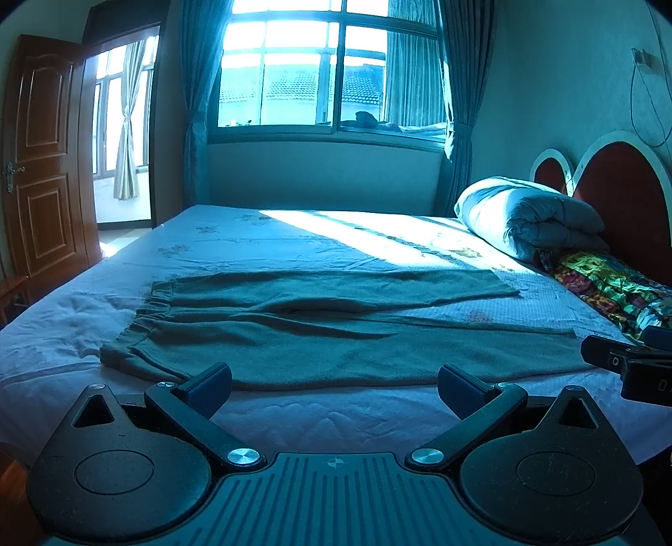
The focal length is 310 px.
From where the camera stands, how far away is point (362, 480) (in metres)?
0.055

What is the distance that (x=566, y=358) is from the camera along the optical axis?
0.470m

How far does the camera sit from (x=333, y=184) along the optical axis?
1.947 meters

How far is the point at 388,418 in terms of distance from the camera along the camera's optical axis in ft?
1.174

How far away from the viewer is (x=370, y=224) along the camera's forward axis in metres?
1.327

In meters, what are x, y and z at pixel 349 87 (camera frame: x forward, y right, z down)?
(1.989, 0.099, -1.517)

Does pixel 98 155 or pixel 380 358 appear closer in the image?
pixel 380 358

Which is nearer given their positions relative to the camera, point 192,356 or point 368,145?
point 192,356

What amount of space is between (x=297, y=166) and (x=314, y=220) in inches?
29.11

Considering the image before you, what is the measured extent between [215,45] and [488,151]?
193.6 cm

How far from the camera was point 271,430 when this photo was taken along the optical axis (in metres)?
0.330

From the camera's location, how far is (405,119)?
82.31 inches

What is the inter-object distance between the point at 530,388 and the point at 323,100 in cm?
211.7

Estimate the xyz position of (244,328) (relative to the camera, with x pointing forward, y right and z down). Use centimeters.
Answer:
(50.3, -15.1, 6.0)

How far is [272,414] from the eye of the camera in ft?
1.140

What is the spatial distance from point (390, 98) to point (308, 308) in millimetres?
2125

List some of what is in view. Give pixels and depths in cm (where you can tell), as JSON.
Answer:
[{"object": "red headboard", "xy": [621, 189]}, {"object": "rolled grey quilt", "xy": [534, 222], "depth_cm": 97.1}, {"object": "window", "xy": [328, 67]}, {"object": "bed", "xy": [293, 239], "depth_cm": 104.1}, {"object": "wooden door", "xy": [42, 155]}, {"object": "colourful pillow", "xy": [621, 289]}]

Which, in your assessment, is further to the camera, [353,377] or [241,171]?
[241,171]
